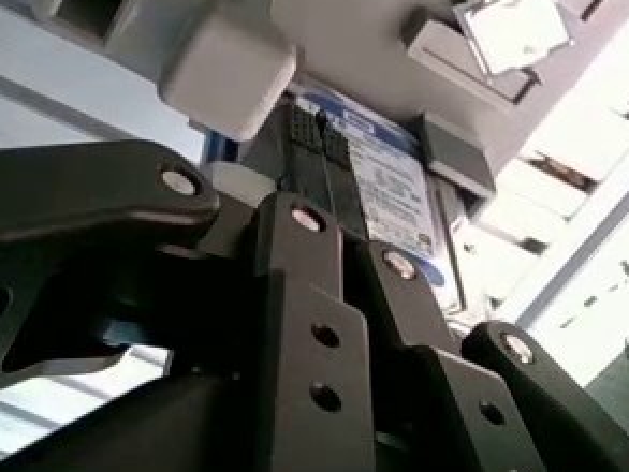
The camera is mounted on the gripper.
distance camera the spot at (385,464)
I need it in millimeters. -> 94
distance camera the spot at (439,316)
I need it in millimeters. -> 126
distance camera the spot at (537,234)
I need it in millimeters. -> 425
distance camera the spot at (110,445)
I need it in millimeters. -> 75
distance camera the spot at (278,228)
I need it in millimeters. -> 121
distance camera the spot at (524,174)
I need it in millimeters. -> 406
